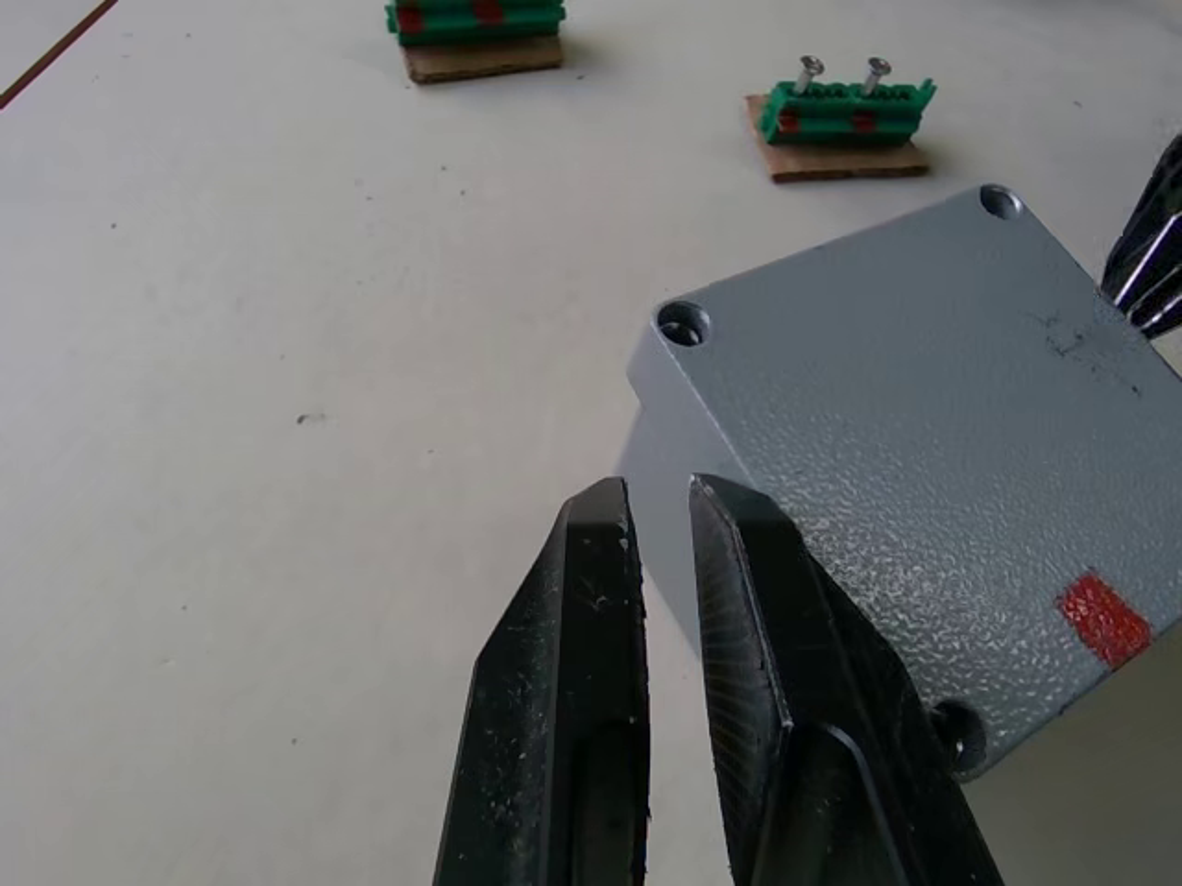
Input: If the right half of the photo were blacked out, could you still see the green terminal strip?
Output: No.
Input: When the screw at (880, 65) is dragged toward the photo's centre, which side of it leads, right or left?
Output: Left.
